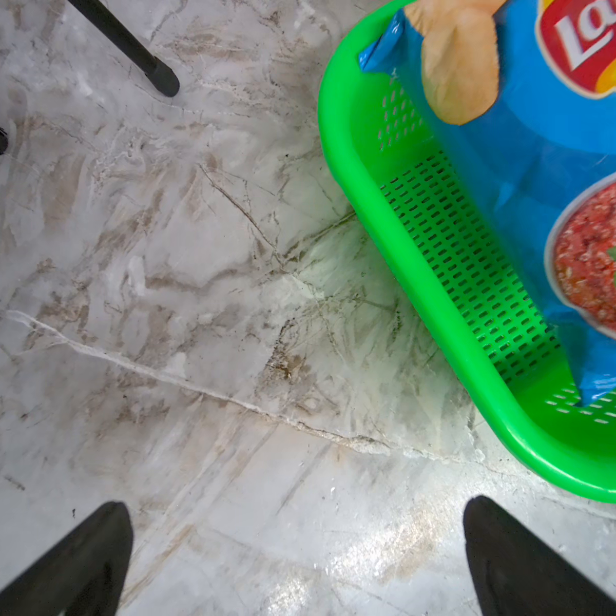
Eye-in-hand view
From the fingertips, how would one move along the gripper's axes to arrive at the blue chip bag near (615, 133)?
[a] 12.7 cm to the left, then 8.8 cm down, then 9.1 cm forward
[b] 12.7 cm to the left, then 8.8 cm up, then 9.1 cm forward
[c] 12.7 cm to the right, then 8.8 cm down, then 9.1 cm forward
[d] 12.7 cm to the right, then 8.8 cm up, then 9.1 cm forward
=> d
